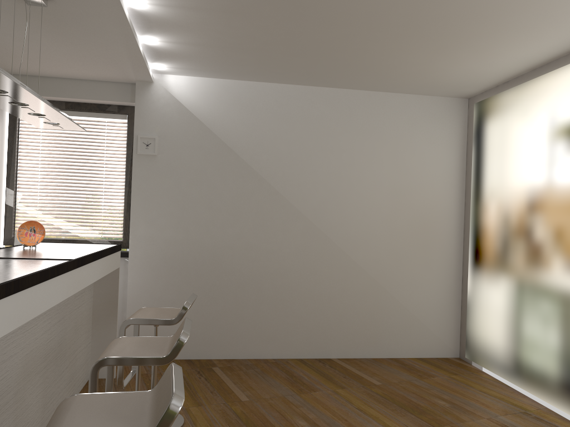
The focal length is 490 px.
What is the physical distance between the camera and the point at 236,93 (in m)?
4.87

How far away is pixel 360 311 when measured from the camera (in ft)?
16.6

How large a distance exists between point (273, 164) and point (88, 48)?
196 cm

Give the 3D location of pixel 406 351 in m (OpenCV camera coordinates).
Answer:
(1.26, 1.44, 5.14)

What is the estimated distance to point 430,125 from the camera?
17.0 feet

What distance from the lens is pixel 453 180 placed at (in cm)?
522

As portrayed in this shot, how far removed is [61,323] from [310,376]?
2.18 metres

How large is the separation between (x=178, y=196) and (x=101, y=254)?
4.78ft

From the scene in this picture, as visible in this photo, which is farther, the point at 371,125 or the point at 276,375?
the point at 371,125

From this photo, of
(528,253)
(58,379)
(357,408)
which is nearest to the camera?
(58,379)

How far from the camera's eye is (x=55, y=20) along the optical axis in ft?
10.8

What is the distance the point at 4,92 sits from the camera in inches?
98.5

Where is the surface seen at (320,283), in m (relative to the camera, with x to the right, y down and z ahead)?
(0.36, 0.71, 5.00)

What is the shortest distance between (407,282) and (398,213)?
725 millimetres

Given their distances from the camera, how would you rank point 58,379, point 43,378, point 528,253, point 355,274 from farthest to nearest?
point 355,274
point 528,253
point 58,379
point 43,378

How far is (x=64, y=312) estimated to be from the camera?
3325 mm

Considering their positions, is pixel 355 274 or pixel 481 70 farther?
pixel 355 274

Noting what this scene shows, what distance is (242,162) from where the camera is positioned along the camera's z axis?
4878mm

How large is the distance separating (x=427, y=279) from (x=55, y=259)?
12.2ft

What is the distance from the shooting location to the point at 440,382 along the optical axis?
14.4 feet

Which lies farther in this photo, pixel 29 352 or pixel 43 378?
pixel 43 378

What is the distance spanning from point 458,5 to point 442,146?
2.33 m

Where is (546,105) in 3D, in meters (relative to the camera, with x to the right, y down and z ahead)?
(2.11, -0.87, 3.98)
